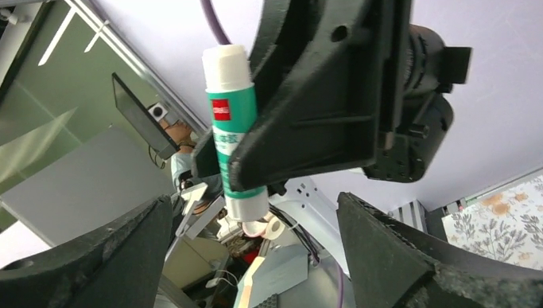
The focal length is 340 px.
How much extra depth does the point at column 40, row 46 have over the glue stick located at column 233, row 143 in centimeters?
254.8 cm.

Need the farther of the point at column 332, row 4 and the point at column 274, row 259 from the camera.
The point at column 274, row 259.

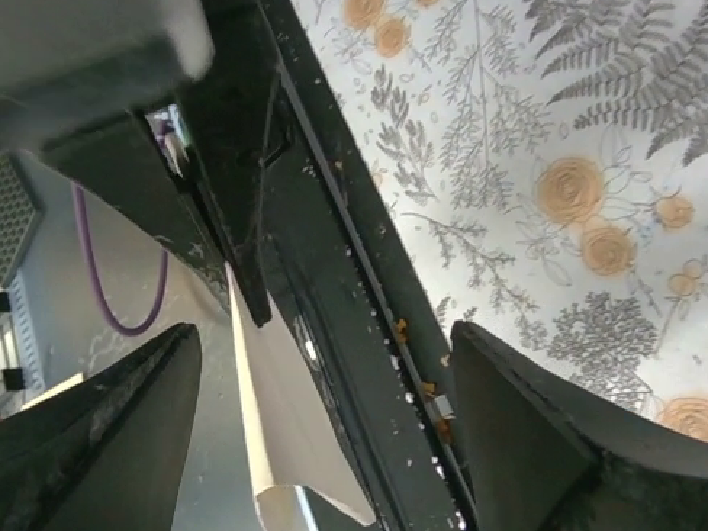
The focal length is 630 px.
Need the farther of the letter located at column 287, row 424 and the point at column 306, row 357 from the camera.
The point at column 306, row 357.

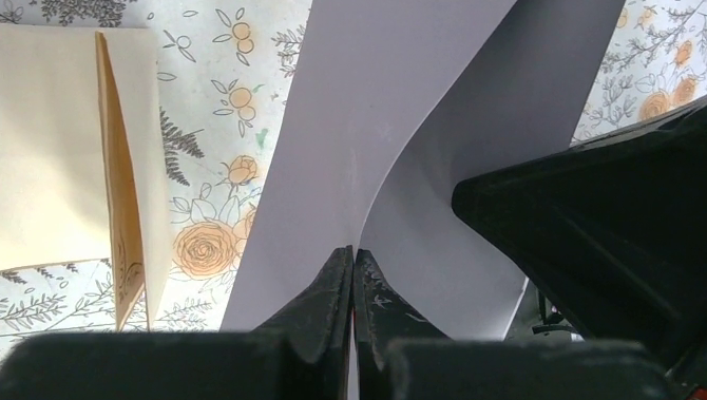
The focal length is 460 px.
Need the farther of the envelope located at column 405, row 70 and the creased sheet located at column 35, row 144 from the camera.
The creased sheet.

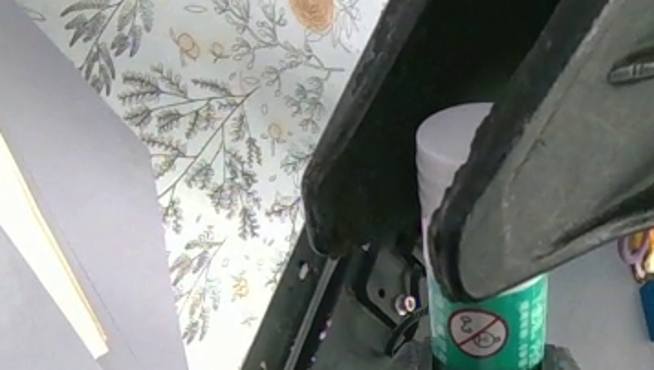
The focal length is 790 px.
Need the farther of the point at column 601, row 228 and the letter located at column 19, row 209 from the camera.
The letter located at column 19, row 209.

